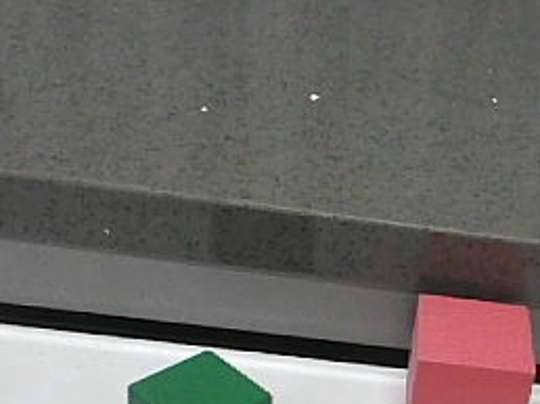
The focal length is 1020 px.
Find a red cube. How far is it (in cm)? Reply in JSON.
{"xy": [471, 377], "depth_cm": 50.5}
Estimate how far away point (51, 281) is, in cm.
57.1
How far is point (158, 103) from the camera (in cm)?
62.0
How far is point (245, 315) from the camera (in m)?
0.58
